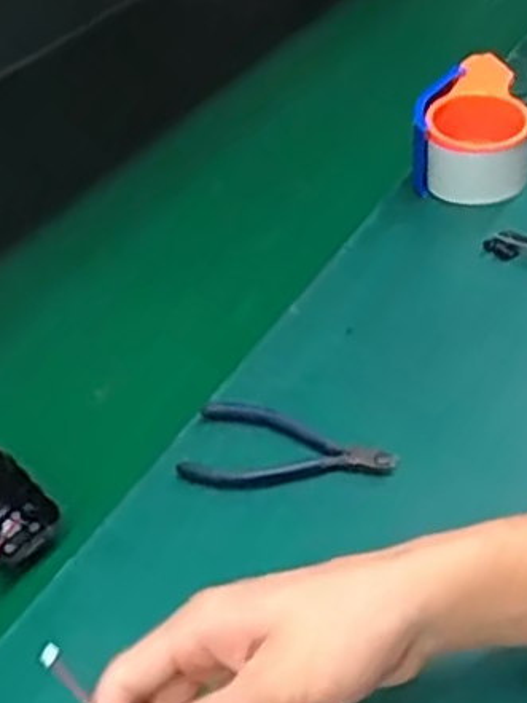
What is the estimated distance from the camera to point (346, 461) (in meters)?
0.508

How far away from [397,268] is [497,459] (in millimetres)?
154

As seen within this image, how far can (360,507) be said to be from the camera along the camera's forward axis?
1.665ft

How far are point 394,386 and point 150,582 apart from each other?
0.191 metres

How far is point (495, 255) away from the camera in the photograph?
654 millimetres

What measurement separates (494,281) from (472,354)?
0.240 ft

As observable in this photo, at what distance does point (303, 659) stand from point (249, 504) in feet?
0.561

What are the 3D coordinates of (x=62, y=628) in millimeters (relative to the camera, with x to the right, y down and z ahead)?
(-95, 133, 463)

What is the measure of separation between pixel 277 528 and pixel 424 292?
0.646 ft

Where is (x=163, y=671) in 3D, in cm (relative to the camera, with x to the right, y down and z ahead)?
(-3.7, 12.2, 36.4)

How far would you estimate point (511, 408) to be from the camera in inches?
22.10

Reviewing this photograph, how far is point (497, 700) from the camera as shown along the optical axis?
0.395 metres

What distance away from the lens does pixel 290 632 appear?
13.45 inches

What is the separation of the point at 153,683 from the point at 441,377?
0.286 metres

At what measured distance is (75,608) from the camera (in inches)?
18.49

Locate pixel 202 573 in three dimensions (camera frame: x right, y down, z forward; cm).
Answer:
(-3.0, 11.6, 49.5)

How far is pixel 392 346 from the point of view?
59.4cm

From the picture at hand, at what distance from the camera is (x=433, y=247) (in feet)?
2.129
